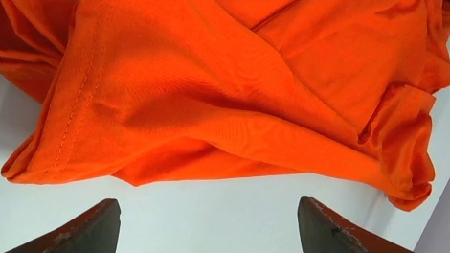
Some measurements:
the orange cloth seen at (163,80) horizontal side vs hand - Left.
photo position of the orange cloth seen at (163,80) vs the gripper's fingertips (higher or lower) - Higher.
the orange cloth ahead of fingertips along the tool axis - 0.091 meters.
